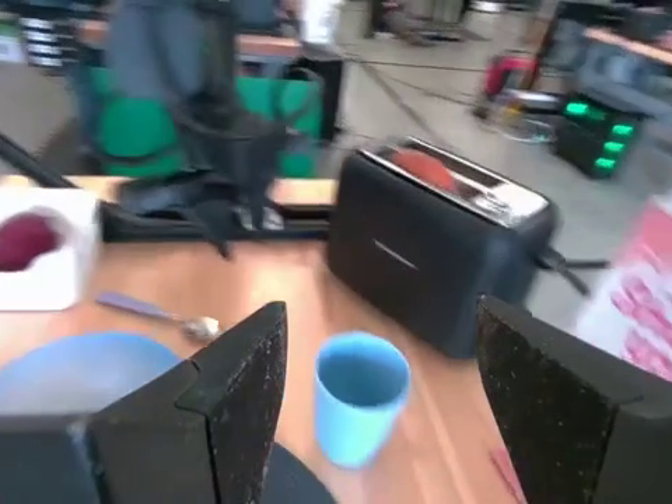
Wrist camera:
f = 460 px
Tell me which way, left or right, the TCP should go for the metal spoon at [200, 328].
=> Easy: left.
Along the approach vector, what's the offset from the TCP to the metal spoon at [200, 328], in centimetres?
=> 34.6 cm.
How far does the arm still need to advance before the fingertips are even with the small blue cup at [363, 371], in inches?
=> Around 9.3 in forward.
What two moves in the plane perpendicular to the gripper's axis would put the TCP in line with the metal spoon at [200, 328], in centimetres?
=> You'd move 15.3 cm left and 20.5 cm down.
